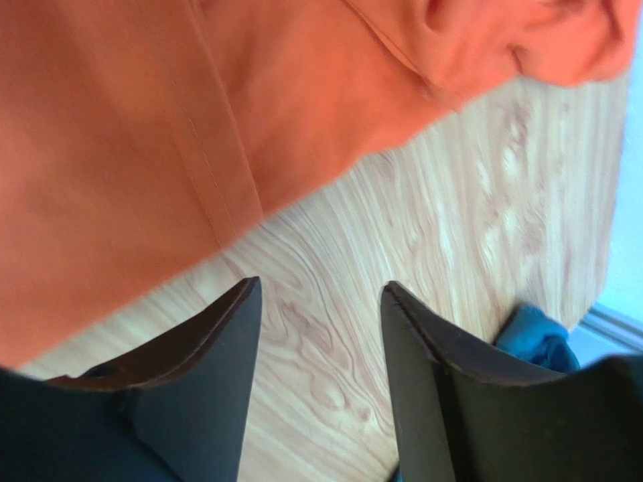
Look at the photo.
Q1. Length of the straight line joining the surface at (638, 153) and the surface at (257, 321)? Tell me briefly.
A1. Close to 0.408 meters.

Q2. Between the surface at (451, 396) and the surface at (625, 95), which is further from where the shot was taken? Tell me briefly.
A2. The surface at (625, 95), by depth.

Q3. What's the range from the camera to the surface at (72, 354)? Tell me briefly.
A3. Roughly 0.146 meters.

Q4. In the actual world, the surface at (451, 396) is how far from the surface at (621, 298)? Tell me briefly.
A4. Around 0.595 meters, point to point.

